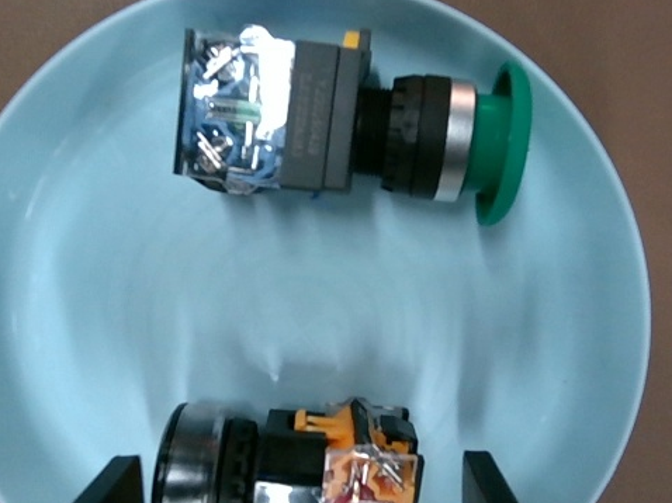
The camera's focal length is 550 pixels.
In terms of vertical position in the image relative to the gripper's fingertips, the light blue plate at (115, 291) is further up.
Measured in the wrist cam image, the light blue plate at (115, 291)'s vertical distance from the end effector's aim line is 2.1in up.
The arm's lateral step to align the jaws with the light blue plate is 2.2in left.
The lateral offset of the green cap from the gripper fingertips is 1.9in right.
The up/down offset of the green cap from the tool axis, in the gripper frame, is 3.8in up.
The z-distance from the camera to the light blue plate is 6.2in.
